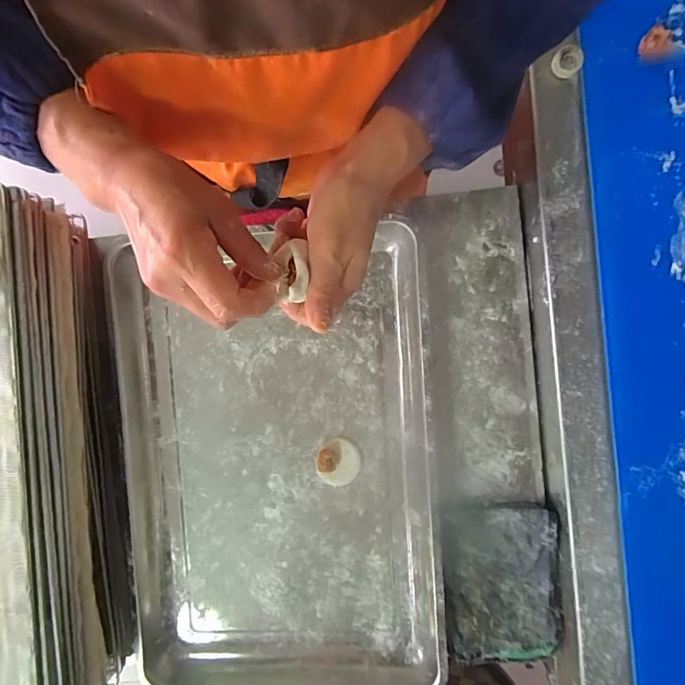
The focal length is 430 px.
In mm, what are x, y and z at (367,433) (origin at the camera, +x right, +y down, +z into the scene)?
(30, 118, 560)

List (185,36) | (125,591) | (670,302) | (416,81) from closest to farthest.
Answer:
(185,36) → (416,81) → (670,302) → (125,591)

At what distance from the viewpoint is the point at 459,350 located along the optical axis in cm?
56.2

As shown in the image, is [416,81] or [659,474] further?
[659,474]

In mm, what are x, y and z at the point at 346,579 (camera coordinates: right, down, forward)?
(4, 312, 566)

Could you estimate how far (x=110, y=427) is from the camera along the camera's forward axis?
588 mm

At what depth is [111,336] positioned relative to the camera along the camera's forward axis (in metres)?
0.527

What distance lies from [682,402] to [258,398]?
49.2cm

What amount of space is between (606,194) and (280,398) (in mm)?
444

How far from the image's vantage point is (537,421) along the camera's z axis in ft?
1.843

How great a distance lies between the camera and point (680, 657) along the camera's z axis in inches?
19.78

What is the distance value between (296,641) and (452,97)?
642 millimetres

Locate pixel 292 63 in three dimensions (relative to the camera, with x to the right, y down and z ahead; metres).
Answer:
(-0.029, -0.159, 0.248)

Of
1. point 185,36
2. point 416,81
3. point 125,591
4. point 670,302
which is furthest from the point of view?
point 125,591

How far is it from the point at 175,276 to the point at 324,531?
43.9cm

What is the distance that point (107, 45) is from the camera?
235 millimetres

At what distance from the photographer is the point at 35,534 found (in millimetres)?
434

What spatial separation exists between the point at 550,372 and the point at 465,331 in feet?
0.350

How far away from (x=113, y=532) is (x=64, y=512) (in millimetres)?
125

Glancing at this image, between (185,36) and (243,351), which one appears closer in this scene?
(185,36)

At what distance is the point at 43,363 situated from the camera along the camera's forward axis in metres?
0.452

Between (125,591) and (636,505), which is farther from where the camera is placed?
(125,591)

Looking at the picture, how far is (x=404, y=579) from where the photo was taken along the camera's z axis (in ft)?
1.856
